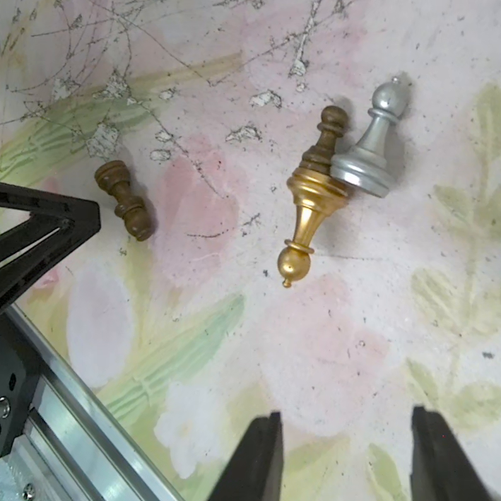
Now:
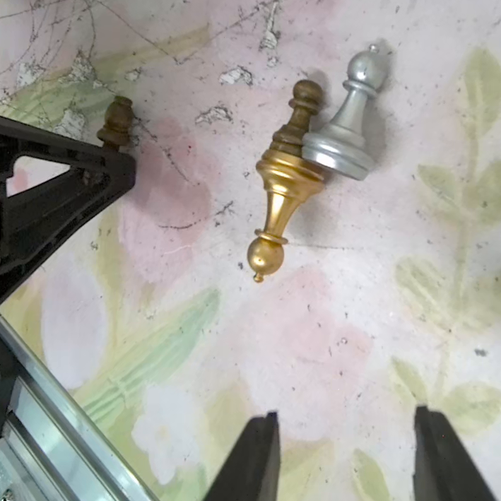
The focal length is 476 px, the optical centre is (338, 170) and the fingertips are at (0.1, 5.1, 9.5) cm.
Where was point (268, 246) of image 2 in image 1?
[296, 255]
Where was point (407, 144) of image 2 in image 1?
[424, 166]
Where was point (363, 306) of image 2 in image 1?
[381, 312]
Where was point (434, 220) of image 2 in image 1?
[448, 235]
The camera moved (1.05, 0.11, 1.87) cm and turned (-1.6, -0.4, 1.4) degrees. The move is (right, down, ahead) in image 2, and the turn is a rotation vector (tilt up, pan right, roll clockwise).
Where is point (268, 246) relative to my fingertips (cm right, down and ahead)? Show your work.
Same point in image 1: (296, 255)
Lens distortion: small
Corrected for the turn = (296, 255) rotated by (1.6, 0.4, -1.4) degrees = (301, 242)
Shift in x = 301 - 268 = 33 px
Pixels from centre = 301 - 338 = -37 px
Depth = (focal length * move right - pixels from centre * move ahead) / shift = (476 * 1.05 - (-37) * 1.87) / 33 = (499.8 - (-69.19)) / 33 = 568.99 / 33 = 17.2 cm
Right of the camera = (x - centre x) * depth / focal length = (268 - 338) * 17.2 / 476 = -2.5 cm
Down from the camera = (y - centre y) * depth / focal length = (246 - 170) * 17.2 / 476 = 2.7 cm
From the fingertips = (right, down, depth) - fingertips = (-2.5, 2.7, 17.2) - (0.1, 5.1, 9.5) = (-2.6, -2.4, 7.7) cm
Would the fingertips close on that exact spot? no
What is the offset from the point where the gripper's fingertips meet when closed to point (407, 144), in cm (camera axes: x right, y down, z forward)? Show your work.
Same point in image 1: (424, 166)
Lens distortion: small
Corrected for the turn = (424, 166) rotated by (1.6, 0.4, -1.4) degrees = (427, 151)
Shift in x = 427 - 407 = 20 px
Pixels from centre = 427 - 338 = 89 px
Depth = (focal length * move right - pixels from centre * move ahead) / shift = (476 * 1.05 - 89 * 1.87) / 20 = (499.8 - 166.43) / 20 = 333.37 / 20 = 16.7 cm
Right of the camera = (x - centre x) * depth / focal length = (407 - 338) * 16.7 / 476 = 2.4 cm
Down from the camera = (y - centre y) * depth / focal length = (144 - 170) * 16.7 / 476 = -0.9 cm
From the fingertips = (right, down, depth) - fingertips = (2.4, -0.9, 16.7) - (0.1, 5.1, 9.5) = (2.3, -6.0, 7.2) cm
Would the fingertips close on that exact spot? no
